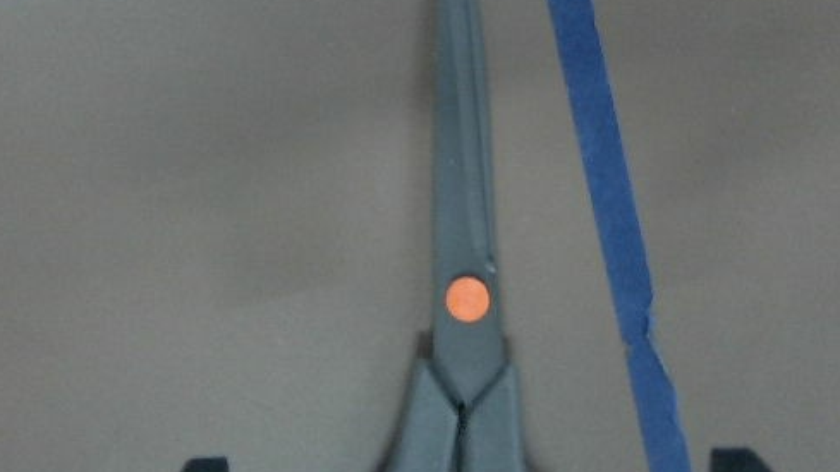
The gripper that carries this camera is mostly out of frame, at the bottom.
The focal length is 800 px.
Q: How far is it, along the gripper's heading, from the fingertips to the blade at 468,347 (m)?
A: 0.026
Q: The blade at 468,347, left or right of the fingertips, and how much (m)? Count right as positive.
A: 0.002
Q: Which direction along the image's vertical axis must the gripper shift to point at the blade at 468,347?
A: up
